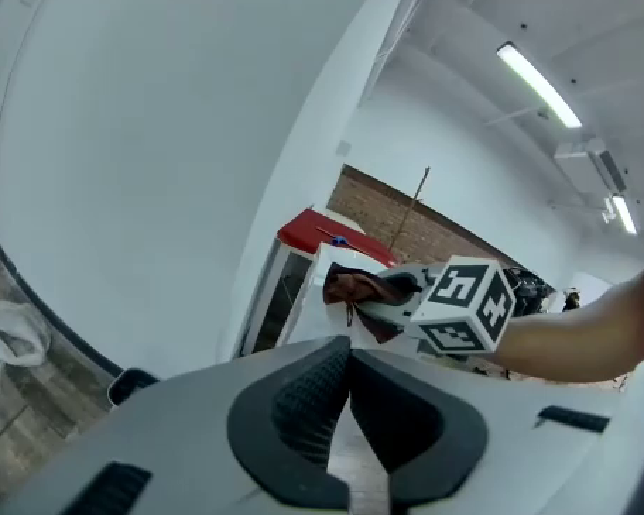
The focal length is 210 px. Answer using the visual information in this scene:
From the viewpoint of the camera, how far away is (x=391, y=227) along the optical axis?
2.938 meters

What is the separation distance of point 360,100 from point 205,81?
2.373 meters

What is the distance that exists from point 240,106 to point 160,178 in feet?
0.824

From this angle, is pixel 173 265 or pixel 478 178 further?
pixel 478 178

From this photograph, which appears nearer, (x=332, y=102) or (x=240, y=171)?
(x=240, y=171)

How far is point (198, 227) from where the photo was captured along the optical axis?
46.3 cm

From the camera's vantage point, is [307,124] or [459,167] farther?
[459,167]

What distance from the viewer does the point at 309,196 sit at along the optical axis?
1.655 meters

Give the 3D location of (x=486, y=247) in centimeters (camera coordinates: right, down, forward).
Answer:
(264.0, -13.7, 284.3)

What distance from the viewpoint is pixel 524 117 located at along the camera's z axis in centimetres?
172.3

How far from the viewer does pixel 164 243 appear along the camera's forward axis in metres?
0.477

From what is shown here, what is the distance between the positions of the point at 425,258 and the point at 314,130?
9.592 feet

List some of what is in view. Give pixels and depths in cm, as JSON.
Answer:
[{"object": "dispenser", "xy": [312, 308], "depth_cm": 36.6}, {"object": "cloth", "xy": [358, 289], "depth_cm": 29.4}]

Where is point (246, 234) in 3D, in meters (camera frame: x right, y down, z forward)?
(-0.168, -0.049, 0.465)

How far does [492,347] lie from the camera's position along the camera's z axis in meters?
0.153

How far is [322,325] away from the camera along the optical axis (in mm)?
376

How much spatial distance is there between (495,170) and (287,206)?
131.36 inches

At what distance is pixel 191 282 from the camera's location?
507mm
